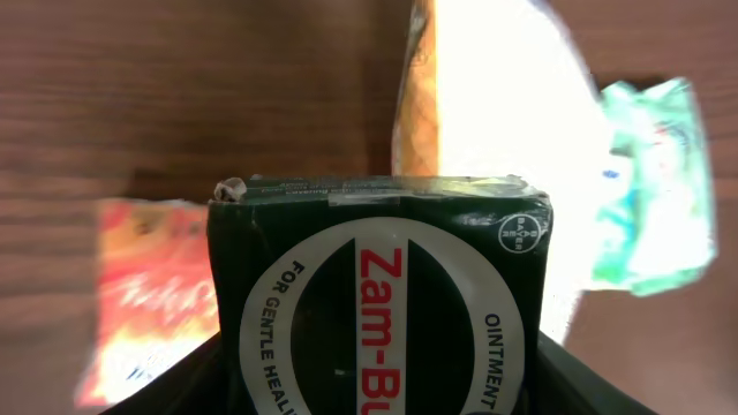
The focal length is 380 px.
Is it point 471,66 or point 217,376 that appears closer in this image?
point 217,376

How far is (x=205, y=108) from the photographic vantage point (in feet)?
0.551

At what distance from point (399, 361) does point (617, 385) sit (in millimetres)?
238

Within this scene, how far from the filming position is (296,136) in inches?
7.07

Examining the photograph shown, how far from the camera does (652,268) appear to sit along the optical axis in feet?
0.682

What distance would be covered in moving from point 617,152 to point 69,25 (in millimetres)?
269

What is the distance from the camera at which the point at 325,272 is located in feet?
0.218

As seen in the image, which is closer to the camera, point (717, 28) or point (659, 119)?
point (659, 119)

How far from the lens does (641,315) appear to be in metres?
0.242

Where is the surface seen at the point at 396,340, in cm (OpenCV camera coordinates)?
(0.4, 2.5, 6.9)

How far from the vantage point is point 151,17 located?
0.163 m

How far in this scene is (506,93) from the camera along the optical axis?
0.128 meters

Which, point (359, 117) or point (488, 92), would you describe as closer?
point (488, 92)

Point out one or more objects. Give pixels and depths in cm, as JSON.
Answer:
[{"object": "brown table", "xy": [173, 93], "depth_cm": 16.4}, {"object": "orange-red packet", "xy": [145, 293], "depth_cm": 12.8}, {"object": "green pack", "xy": [652, 183], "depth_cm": 20.0}, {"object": "Zam-Buk ointment box", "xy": [381, 287], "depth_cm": 6.7}]

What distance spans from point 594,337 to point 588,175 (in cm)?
12.4

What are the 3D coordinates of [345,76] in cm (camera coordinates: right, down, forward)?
(-1.3, -6.6, 18.8)

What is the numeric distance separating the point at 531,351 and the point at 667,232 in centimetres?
18.8

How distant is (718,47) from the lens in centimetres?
27.0
